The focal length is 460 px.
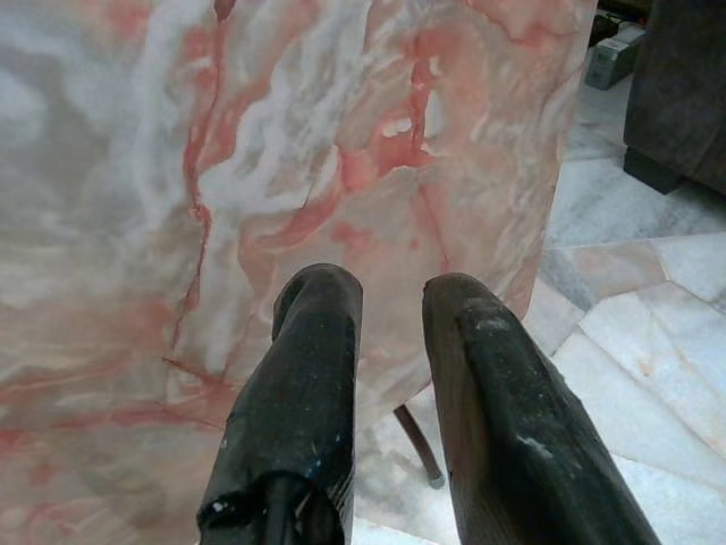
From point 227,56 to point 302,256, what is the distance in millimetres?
150

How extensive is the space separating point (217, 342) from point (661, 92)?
1.013m

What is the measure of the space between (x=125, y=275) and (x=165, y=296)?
0.031 metres

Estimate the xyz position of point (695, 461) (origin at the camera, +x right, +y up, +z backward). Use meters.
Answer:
(0.552, -0.327, -0.744)

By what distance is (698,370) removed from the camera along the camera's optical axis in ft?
2.727

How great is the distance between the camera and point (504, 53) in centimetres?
32.5

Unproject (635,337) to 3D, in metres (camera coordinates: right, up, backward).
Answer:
(0.538, -0.149, -0.883)

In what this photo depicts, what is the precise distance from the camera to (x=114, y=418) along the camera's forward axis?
34.1 cm

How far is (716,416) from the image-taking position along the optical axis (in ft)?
2.566

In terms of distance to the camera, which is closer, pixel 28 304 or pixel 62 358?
pixel 28 304

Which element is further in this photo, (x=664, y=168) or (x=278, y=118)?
(x=664, y=168)

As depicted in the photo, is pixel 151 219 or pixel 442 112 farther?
pixel 442 112

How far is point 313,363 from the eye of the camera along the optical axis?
62 mm

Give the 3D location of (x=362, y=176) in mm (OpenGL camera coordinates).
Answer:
(4, 59, -323)

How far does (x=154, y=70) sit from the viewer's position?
0.215 m

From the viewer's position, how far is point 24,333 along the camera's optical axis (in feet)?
0.855

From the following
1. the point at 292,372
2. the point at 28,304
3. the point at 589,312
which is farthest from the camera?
the point at 589,312

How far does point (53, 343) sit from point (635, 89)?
44.01 inches

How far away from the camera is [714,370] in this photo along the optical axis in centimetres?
82.8

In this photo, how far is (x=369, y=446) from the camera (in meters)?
0.822

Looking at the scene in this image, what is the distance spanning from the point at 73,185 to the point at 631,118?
112.2cm

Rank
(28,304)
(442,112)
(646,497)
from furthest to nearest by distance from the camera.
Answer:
1. (646,497)
2. (442,112)
3. (28,304)

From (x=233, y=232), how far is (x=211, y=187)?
36 millimetres
